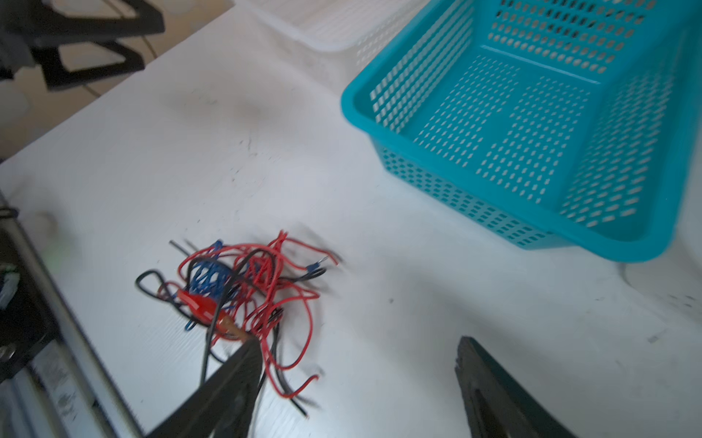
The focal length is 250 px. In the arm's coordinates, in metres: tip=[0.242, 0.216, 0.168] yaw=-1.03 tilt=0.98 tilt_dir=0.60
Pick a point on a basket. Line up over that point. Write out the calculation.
Basket: pixel (527, 108)
Where the gripper would land: (371, 360)
Error right in the image ≈ 0.225 m
Error up in the image ≈ 0.292 m
Image right, in the arm's axes = (cos(yaw), sin(yaw)) = (cos(-1.03), sin(-1.03)) = (0.515, -0.857)
Image up, in the arm's axes = (-sin(yaw), cos(yaw)) = (0.857, 0.515)
Move = error right × image right + error up × image up = 0.225 × (0.515, -0.857) + 0.292 × (0.857, 0.515) = (0.366, -0.042) m
New position = tip + move = (0.242, 0.216) + (0.366, -0.042) = (0.608, 0.174) m
Length of the move = √(0.366² + (-0.042)²) = 0.368 m
Lined up to begin with (within 0.02 m)? 0.368 ≥ 0.02, so no
